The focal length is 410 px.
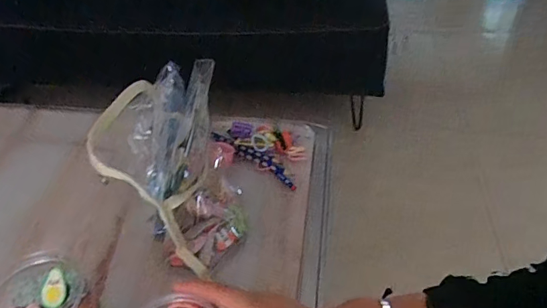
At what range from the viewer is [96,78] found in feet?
4.760

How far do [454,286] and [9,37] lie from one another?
4.992ft

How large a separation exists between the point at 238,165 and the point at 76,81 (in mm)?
1142

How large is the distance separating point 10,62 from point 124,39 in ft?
1.377

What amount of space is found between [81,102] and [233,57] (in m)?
0.678

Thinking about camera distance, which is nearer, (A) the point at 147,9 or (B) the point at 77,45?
(A) the point at 147,9

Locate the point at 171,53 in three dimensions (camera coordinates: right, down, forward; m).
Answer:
(-0.324, -0.322, 1.323)

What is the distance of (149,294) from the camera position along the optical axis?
47.1cm

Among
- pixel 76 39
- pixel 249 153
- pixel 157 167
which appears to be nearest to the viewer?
pixel 157 167

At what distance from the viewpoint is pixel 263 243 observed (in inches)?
18.70

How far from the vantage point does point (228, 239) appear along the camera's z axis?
0.458 m

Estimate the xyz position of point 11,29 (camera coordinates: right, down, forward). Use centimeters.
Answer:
(-86.0, -41.1, 136.3)

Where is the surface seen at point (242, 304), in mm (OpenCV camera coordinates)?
(-26, 128, 352)

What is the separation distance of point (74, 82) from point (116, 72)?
171mm

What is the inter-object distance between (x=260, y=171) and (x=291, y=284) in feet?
0.540

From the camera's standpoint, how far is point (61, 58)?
4.629ft

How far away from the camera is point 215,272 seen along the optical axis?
434mm

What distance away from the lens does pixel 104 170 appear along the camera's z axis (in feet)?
1.114

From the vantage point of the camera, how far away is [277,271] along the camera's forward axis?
45.2 cm

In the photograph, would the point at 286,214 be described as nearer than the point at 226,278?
No

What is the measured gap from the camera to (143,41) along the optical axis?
1309 millimetres

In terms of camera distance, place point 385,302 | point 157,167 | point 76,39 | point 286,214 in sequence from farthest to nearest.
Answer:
1. point 76,39
2. point 286,214
3. point 157,167
4. point 385,302

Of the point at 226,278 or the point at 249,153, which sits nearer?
the point at 226,278
